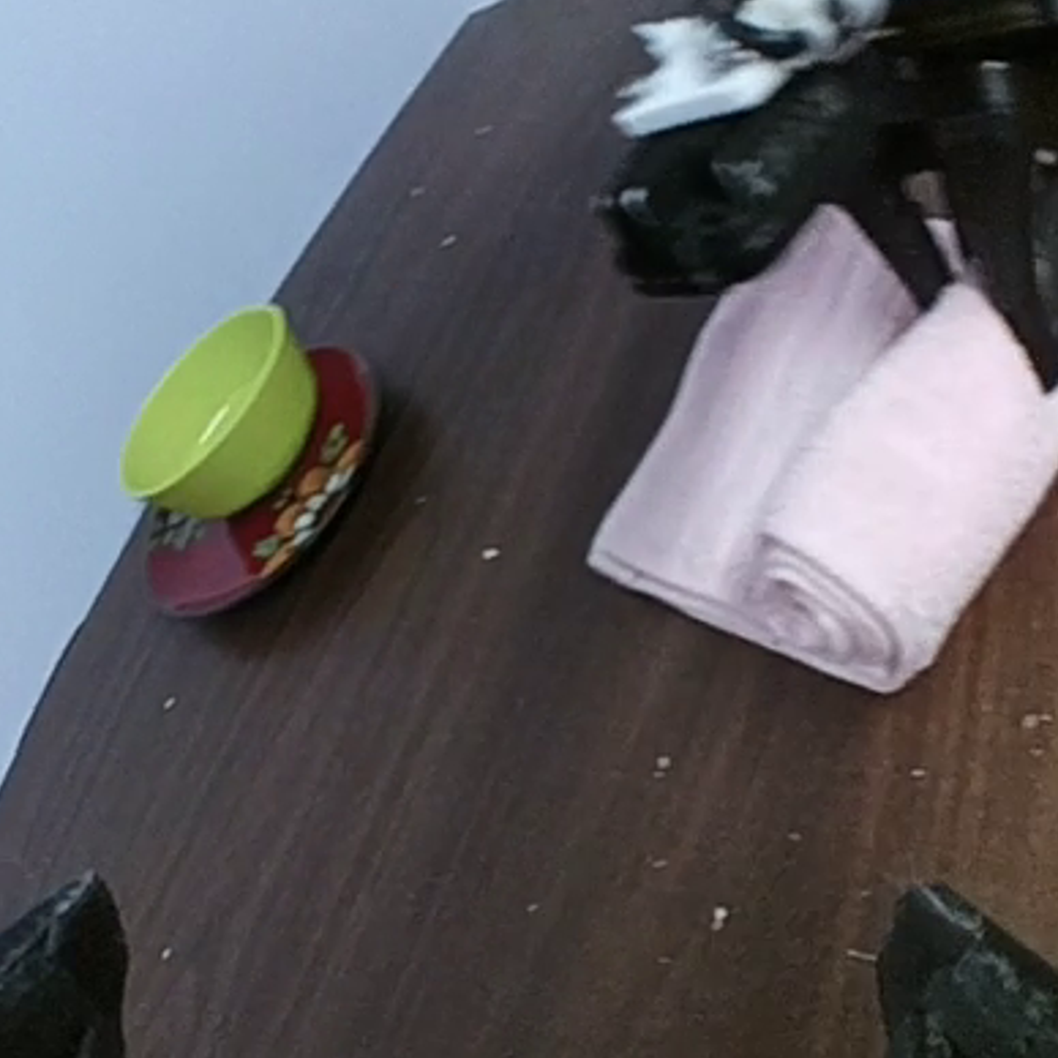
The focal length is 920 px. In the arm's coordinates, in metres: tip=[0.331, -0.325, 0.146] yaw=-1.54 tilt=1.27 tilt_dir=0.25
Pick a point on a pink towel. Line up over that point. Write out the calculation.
Pink towel: at (854, 454)
Going straight down, the gripper lands at: (834, 1049)
Gap right in the image: about 0.046 m
Gap up in the image: about 0.111 m
Image right, in the arm's axes = (cos(yaw), sin(yaw)) = (cos(-1.54), sin(-1.54)) = (0.031, -1.000)
Image up, in the arm's axes = (-sin(yaw), cos(yaw)) = (1.000, 0.031)
Move = gap right * image right + gap up * image up = 0.046 * (0.031, -1.000) + 0.111 * (1.000, 0.031) = (0.112, -0.043) m
Target = tip + move = (0.331, -0.325) + (0.112, -0.043) = (0.443, -0.368) m
Distance to move = sqrt(0.112^2 + (-0.043)^2) = 0.120 m
Lined up to begin with (within 0.02 m)? 0.120 >= 0.02, so no
